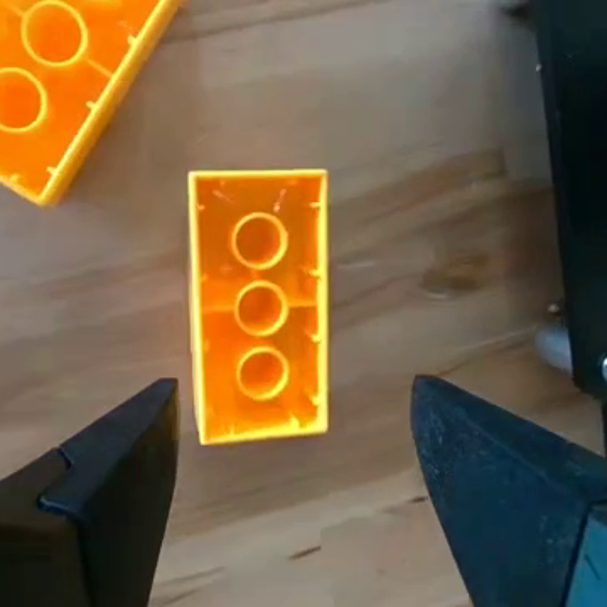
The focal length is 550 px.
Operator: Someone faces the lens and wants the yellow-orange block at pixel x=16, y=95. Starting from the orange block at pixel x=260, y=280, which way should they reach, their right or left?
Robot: Right.
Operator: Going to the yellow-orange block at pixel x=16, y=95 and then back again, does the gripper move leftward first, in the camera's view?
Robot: Yes.
